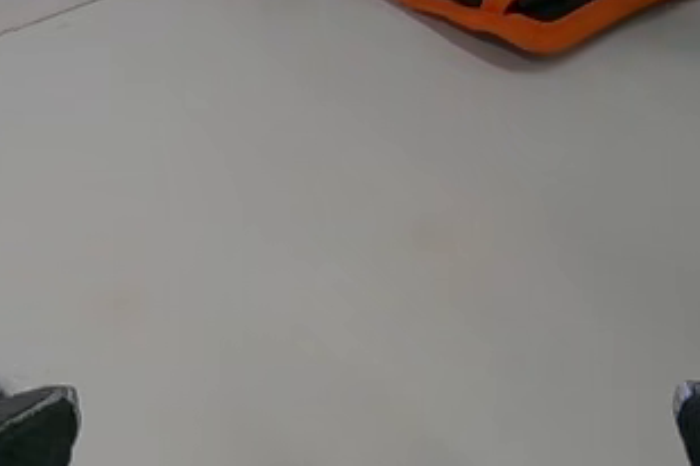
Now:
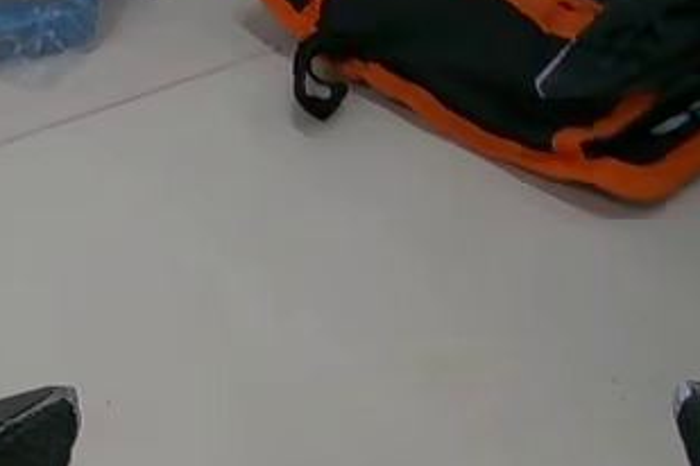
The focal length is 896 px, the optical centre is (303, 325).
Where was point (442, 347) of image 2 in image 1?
[430, 215]
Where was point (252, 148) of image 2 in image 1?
[235, 39]
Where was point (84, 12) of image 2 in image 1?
out of view
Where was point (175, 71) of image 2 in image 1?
out of view
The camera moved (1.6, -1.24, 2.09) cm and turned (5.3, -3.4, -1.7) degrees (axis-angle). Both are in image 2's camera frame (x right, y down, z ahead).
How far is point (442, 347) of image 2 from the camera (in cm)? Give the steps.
In image 1: (430, 215)
Lens distortion: small
Without the rotation = (430, 215) rotated by (-5.3, 3.4, 1.7) degrees = (486, 302)
Shift in y = 302 - 347 = -45 px
Pixels from centre = 302 - 325 = -23 px
Depth = (focal length * move down - pixels from centre * move ahead) / shift = (896 * (-1.24) - (-23) * 2.09) / (-45) = (-1111.04 - (-48.07)) / (-45) = -1062.97 / (-45) = 23.6 cm
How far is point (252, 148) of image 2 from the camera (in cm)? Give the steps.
In image 1: (235, 39)
Lens distortion: small
Without the rotation = (235, 39) rotated by (-5.3, 3.4, 1.7) degrees = (296, 127)
Shift in x = 296 - 252 = 44 px
Pixels from centre = 296 - 303 = -7 px
Depth = (focal length * move right - pixels from centre * move ahead) / shift = (896 * 1.6 - (-7) * 2.09) / 44 = (1433.6 - (-14.63)) / 44 = 1448.23 / 44 = 32.9 cm
